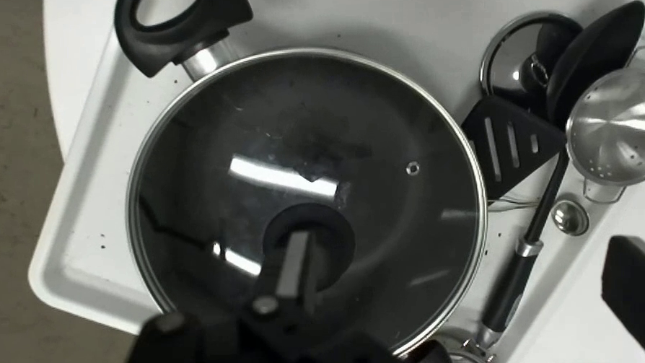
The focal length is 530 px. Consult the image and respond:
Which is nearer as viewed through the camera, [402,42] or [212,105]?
[212,105]

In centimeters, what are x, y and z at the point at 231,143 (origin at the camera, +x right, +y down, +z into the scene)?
(-7.0, -2.9, 41.4)

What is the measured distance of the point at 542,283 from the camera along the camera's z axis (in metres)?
0.487

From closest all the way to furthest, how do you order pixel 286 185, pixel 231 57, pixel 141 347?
pixel 141 347, pixel 231 57, pixel 286 185

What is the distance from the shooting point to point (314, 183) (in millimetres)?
428

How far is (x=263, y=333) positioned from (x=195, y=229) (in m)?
0.357

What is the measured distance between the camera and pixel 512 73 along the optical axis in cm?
44.0

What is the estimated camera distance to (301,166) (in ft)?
1.385

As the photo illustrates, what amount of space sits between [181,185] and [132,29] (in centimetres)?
13.3

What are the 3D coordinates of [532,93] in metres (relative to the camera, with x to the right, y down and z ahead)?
(0.177, -0.074, 0.437)

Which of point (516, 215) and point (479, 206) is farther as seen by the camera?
point (516, 215)

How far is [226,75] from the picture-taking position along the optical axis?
13.73 inches

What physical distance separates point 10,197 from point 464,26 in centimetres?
126.5

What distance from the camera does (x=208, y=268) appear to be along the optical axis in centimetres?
46.5

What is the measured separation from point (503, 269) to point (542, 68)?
0.603 ft

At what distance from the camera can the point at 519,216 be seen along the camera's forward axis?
463 mm

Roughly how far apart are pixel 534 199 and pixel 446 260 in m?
0.120

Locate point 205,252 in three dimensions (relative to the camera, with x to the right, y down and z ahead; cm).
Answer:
(-9.9, 6.1, 46.1)

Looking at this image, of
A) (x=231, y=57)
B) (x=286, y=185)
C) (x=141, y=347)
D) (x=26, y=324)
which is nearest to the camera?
(x=141, y=347)

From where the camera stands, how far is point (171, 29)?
33.6 cm

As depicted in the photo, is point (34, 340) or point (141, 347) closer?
point (141, 347)

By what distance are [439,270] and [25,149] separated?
1.206 meters

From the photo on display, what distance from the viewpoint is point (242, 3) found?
0.342 metres
